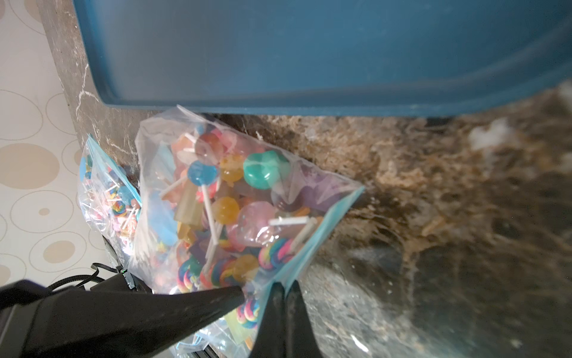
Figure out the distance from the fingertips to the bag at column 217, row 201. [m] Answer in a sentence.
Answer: Measured from the fingertips, the bag at column 217, row 201 is 0.055 m away.
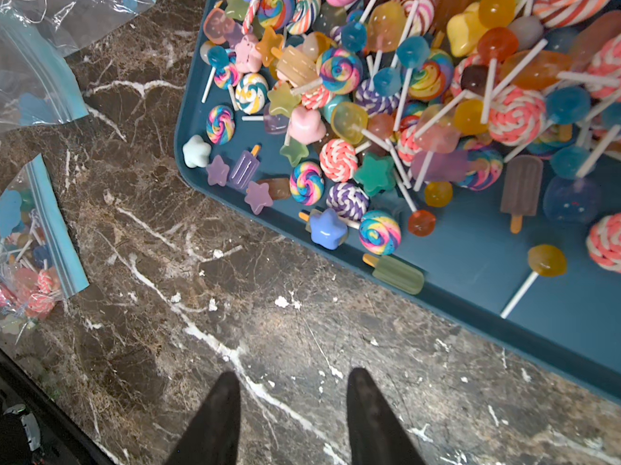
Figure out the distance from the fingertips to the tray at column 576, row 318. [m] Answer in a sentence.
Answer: Measured from the fingertips, the tray at column 576, row 318 is 0.148 m away.
